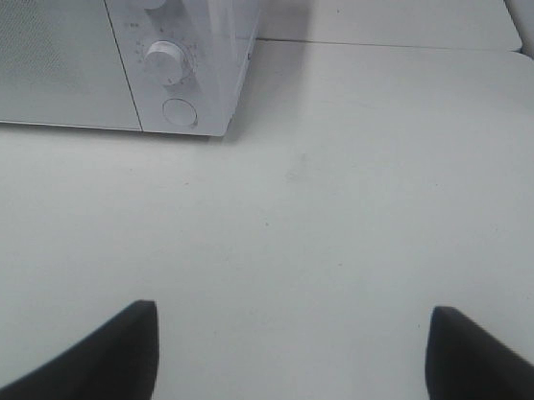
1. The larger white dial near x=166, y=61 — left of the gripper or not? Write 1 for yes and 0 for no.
1
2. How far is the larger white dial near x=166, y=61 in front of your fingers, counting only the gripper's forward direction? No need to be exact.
367 millimetres
